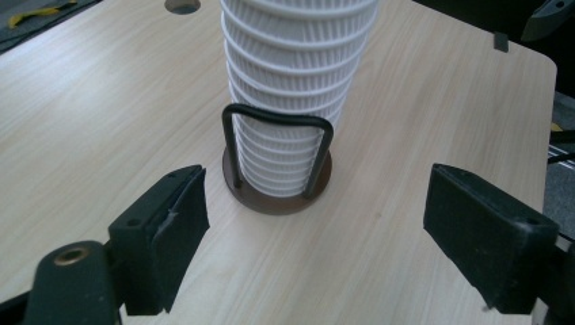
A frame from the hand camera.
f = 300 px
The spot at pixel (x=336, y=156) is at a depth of 314 millimeters.
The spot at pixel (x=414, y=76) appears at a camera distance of 391 millimeters.
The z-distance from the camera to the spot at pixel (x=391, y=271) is 258 millimeters.
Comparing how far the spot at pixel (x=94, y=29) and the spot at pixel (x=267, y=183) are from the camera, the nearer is the spot at pixel (x=267, y=183).
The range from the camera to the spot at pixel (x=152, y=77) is 342 millimeters.
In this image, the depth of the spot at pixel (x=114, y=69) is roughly 342 millimeters.
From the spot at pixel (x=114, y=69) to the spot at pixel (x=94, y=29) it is 82 millimeters.
